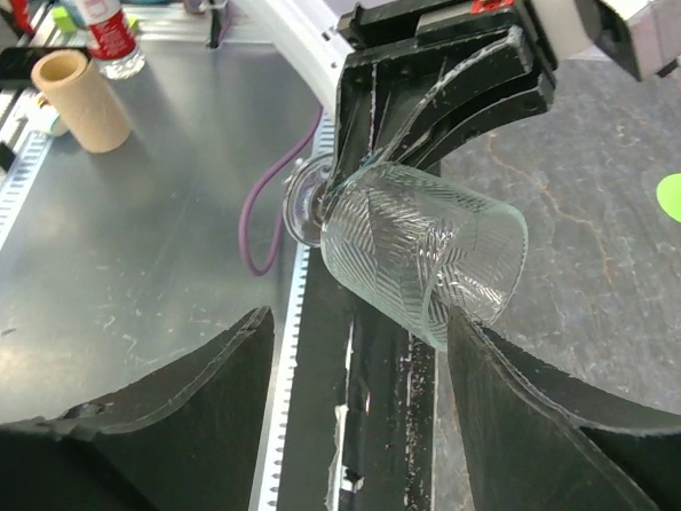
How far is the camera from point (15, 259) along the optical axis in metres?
0.564

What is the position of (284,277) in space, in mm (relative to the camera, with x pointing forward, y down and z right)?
(533, 24, -59)

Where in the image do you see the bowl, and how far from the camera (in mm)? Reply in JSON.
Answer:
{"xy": [419, 252], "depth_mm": 194}

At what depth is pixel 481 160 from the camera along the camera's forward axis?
1.960 ft

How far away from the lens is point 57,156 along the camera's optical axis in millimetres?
635

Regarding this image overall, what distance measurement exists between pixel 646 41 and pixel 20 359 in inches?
22.62

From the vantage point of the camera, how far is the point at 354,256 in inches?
8.54

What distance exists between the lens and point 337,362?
1.585 feet

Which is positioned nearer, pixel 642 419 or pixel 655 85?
pixel 642 419

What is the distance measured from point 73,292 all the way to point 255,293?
0.644ft

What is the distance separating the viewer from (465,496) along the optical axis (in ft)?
1.380

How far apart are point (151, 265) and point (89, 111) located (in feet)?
0.641

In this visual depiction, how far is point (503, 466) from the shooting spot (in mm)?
88

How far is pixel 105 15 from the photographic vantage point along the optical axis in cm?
61.8

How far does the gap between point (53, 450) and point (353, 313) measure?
464 mm

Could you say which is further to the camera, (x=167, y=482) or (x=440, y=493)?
(x=440, y=493)

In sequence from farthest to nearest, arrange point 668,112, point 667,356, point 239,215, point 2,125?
point 2,125 > point 668,112 > point 239,215 > point 667,356

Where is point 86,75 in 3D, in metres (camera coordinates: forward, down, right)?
(0.551, -0.197, -0.277)
